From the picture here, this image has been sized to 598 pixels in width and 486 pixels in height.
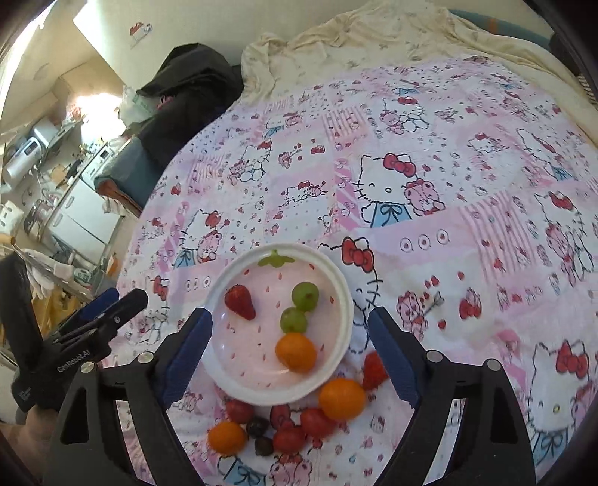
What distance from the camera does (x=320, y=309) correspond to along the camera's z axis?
254 millimetres

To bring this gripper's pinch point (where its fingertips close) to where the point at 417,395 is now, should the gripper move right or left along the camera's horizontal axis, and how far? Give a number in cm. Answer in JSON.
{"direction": "right", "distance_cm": 4.0}

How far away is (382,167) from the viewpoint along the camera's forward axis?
11.83 inches

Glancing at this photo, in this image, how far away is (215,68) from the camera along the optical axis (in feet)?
2.653

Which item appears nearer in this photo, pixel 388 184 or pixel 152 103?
pixel 388 184

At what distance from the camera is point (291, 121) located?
0.486 m

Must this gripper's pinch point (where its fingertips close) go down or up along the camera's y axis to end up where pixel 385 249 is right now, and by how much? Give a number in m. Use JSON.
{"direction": "up", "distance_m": 0.036}

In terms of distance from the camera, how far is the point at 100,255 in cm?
188.9

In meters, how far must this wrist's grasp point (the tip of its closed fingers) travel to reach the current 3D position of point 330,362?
0.110

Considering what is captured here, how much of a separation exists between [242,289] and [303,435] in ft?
0.619

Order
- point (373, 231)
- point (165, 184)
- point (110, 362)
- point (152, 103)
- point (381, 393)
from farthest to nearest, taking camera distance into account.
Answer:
point (152, 103) → point (165, 184) → point (110, 362) → point (373, 231) → point (381, 393)

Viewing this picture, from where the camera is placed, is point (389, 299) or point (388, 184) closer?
point (389, 299)

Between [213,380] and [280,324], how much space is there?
0.353 feet

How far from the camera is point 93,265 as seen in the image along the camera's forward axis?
5.810 ft

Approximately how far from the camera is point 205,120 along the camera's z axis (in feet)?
2.788

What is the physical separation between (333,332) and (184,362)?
0.594ft

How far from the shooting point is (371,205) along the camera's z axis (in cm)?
27.8

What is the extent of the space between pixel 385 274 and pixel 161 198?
47.9 cm

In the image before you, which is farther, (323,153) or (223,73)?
(223,73)

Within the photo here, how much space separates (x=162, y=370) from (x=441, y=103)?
54.3 centimetres

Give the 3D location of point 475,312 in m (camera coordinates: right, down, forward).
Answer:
(0.180, 0.062, 0.163)

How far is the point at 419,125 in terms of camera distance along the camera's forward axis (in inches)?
12.22

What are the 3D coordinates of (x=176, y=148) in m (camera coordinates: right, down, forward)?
(-0.369, -0.326, 0.640)

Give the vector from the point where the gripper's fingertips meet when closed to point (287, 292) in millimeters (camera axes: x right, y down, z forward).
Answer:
(-3, 18, 155)

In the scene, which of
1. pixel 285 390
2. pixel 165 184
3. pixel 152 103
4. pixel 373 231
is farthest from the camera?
pixel 152 103

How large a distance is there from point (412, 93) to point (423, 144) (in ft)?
0.679

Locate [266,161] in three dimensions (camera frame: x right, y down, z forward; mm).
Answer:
(-47, -174, 436)
